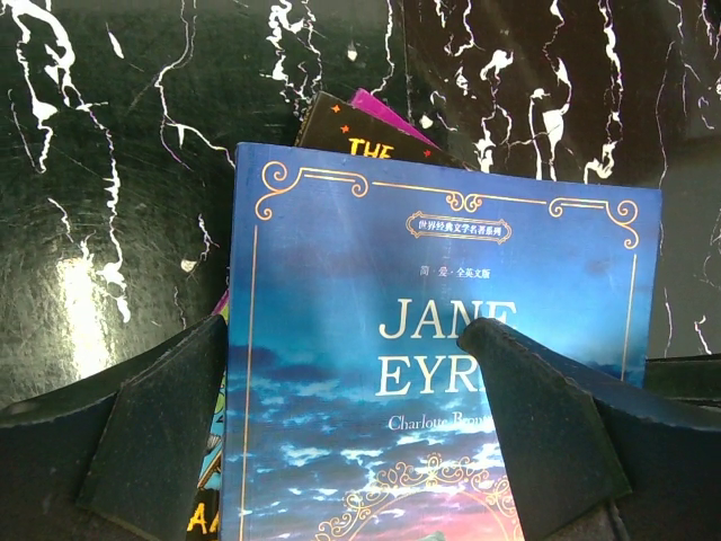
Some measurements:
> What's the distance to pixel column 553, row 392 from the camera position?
Approximately 3.7 inches
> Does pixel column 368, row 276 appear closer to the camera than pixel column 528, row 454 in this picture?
No
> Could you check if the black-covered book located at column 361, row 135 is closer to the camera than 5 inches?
No
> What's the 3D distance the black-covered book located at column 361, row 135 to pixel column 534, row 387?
Approximately 4.5 inches
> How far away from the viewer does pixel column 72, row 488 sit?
Approximately 2.6 inches
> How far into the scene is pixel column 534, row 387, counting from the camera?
Approximately 4.1 inches
